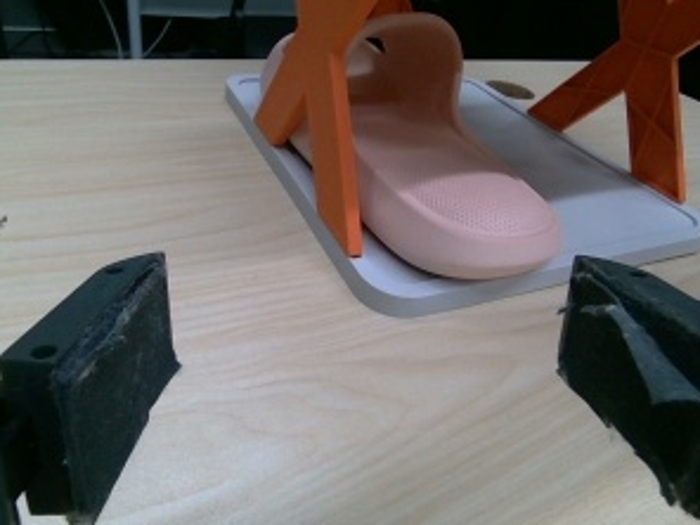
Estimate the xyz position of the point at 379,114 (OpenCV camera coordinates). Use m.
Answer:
(0.018, -0.091, 0.316)

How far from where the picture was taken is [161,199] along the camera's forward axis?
265 millimetres

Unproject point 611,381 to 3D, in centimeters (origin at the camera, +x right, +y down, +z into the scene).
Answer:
(4.3, 2.0, 8.6)

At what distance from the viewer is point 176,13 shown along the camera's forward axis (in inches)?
70.62

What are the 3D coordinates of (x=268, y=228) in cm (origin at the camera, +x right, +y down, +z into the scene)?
(-4.2, -1.8, 26.2)

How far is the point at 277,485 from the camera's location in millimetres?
158

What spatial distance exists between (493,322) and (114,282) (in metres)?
0.186

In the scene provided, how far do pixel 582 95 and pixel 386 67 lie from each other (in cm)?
14.6

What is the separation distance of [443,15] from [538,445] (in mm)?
1507

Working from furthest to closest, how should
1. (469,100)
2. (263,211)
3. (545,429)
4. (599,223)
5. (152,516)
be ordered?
(469,100), (599,223), (263,211), (545,429), (152,516)

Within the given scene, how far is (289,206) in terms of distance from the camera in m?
0.281

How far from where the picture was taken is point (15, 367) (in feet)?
0.205

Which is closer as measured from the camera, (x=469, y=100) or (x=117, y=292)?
(x=117, y=292)

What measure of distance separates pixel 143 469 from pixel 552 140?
13.99 inches

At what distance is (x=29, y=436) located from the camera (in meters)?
0.065

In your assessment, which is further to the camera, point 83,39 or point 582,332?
point 83,39

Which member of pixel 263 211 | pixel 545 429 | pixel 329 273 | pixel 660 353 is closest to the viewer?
pixel 660 353

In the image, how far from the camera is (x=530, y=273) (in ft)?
0.828

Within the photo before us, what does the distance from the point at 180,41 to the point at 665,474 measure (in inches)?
86.78

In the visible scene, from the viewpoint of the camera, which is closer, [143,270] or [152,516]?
[143,270]

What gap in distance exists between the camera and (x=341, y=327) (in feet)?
0.711

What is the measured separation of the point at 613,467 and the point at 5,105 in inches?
15.00

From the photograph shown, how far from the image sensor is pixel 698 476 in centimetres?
7.0
